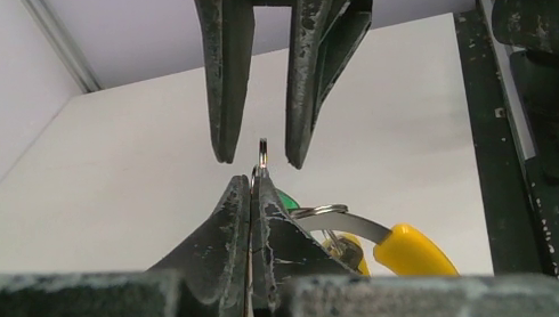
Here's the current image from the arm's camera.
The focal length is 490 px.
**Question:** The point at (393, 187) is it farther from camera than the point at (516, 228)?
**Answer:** yes

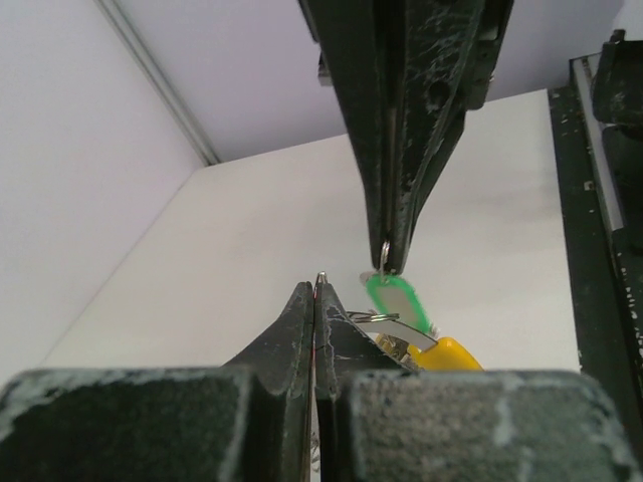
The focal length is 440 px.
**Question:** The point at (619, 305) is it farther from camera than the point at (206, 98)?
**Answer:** no

